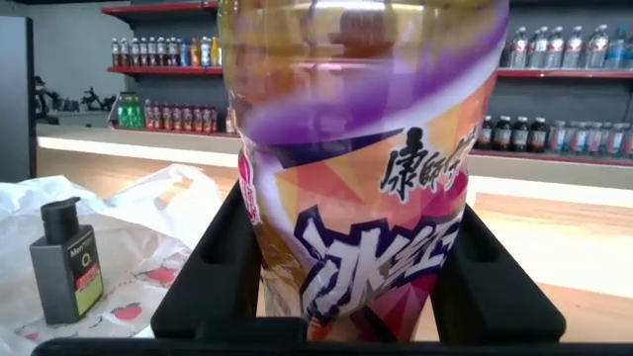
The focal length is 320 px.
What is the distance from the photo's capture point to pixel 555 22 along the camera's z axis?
5.263 ft

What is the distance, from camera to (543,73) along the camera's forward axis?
1.586m

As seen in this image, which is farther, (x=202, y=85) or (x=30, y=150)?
(x=202, y=85)

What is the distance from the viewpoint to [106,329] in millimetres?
364

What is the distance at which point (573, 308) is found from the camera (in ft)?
1.343

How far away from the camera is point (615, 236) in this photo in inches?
16.21

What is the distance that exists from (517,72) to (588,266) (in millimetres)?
1505

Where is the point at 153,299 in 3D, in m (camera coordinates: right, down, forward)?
(-0.209, 0.156, 0.416)

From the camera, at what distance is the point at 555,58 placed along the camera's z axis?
5.195 ft

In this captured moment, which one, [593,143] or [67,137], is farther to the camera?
[593,143]

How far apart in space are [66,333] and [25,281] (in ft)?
0.304

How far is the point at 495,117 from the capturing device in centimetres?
184.3

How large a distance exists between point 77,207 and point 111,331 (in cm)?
15.7

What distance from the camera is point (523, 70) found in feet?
5.261

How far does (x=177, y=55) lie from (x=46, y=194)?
1834 mm

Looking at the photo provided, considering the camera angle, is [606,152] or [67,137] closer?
[67,137]

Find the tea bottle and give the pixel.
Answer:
[361,159]

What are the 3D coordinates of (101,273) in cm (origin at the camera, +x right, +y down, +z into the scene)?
(-30.2, 13.4, 45.3)
